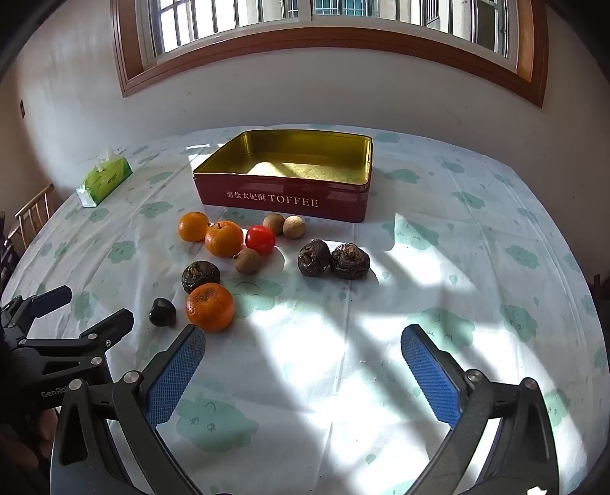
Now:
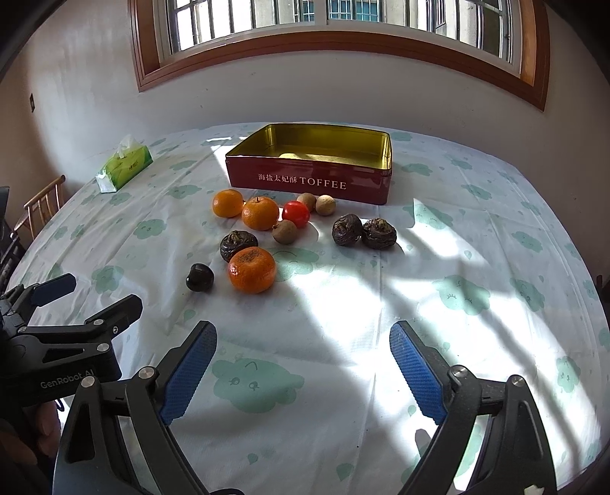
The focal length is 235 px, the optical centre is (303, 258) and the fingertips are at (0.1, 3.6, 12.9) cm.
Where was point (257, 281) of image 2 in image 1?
[213, 321]
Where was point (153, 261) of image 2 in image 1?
[124, 289]
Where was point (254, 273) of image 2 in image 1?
[208, 315]
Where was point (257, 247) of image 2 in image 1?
[214, 283]
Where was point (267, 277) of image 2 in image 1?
[223, 317]
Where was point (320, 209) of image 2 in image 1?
[288, 233]
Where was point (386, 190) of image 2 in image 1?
[363, 206]
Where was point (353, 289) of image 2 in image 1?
[316, 328]
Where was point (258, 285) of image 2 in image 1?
[215, 324]
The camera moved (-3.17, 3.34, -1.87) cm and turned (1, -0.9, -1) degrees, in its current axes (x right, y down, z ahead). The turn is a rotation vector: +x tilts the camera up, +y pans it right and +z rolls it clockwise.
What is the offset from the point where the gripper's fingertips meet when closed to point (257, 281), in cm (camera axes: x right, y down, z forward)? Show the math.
Same point in image 1: (213, 321)
Lens distortion: too large to triangulate
Estimated depth ≈ 19.0 cm
Right of the camera = (x − centre x) × depth ÷ focal length = (257 − 303) × 19.0 ÷ 235 = -3.7 cm
Down from the camera = (y − centre y) × depth ÷ focal length = (281 − 258) × 19.0 ÷ 235 = 1.9 cm
Offset = (right, down, depth) − fingertips = (-3.7, 1.9, 19.0) − (0.1, 3.6, 12.9) = (-3.8, -1.7, 6.1) cm
Would closing now pinch that exact spot? no
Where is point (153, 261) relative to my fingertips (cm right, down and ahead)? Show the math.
Same point in image 1: (124, 289)
Lens distortion: too large to triangulate
Estimated depth ≈ 23.8 cm
Right of the camera ≈ -18.0 cm
Down from the camera ≈ 0.4 cm
Offset = (right, down, depth) − fingertips = (-18.0, 0.4, 23.8) − (0.1, 3.6, 12.9) = (-18.1, -3.2, 10.9) cm
Would closing now pinch that exact spot? no
